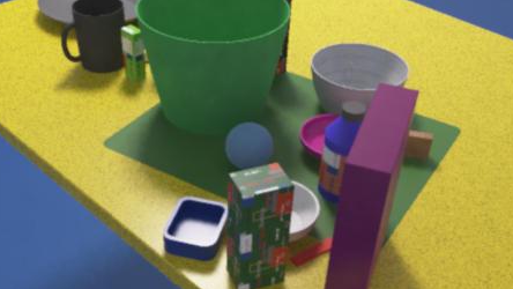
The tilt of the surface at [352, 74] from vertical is 23°.
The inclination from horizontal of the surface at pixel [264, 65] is 80°.
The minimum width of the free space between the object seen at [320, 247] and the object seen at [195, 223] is 8.7 centimetres.
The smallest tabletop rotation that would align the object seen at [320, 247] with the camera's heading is 51°.
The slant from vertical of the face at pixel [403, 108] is 90°.
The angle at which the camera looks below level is 35°.
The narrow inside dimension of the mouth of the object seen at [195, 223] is 5.8 centimetres.
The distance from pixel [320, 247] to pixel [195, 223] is 16.1 centimetres.
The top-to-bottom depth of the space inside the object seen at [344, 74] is 7.0 centimetres.
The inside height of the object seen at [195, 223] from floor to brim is 2.1 centimetres.
